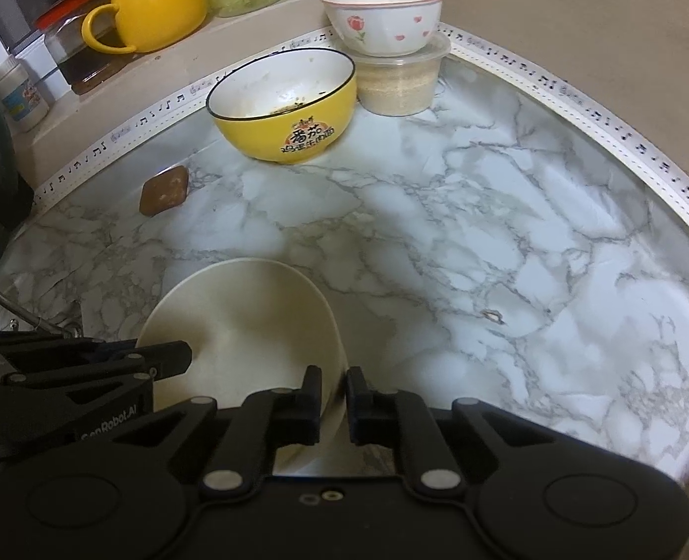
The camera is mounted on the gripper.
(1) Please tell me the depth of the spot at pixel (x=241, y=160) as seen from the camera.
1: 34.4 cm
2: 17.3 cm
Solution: 1
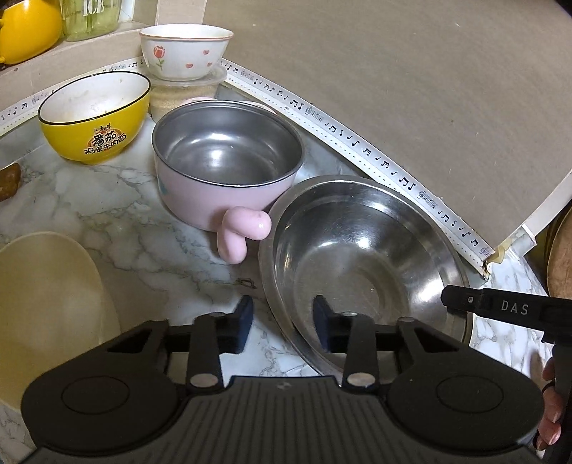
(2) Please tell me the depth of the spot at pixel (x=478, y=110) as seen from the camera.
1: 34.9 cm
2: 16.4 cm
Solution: 2
